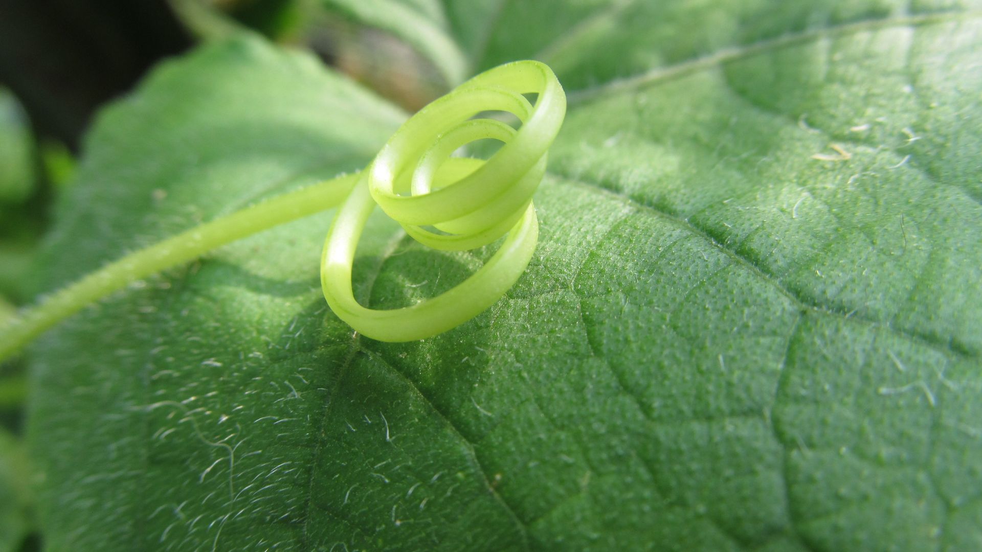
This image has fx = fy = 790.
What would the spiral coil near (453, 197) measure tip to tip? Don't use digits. two centimetres
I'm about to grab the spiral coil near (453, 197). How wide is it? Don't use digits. one centimetre
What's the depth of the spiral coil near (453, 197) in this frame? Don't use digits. four centimetres
